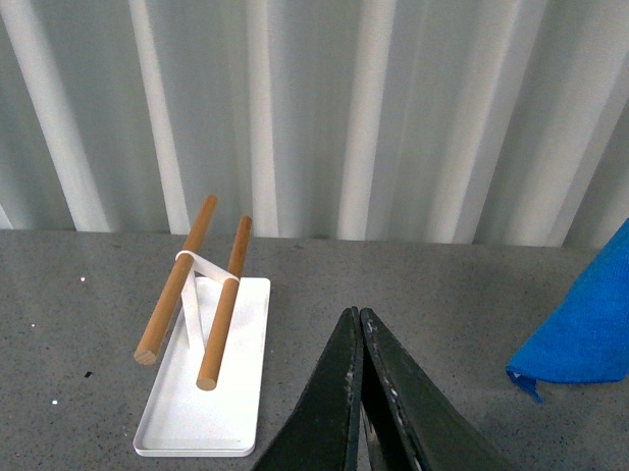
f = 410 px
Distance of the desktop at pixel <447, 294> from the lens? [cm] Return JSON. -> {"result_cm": 57.1}
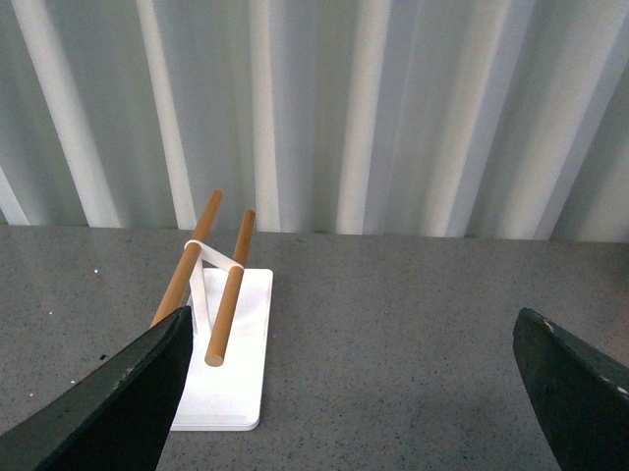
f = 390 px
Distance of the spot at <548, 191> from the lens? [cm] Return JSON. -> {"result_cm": 64.5}
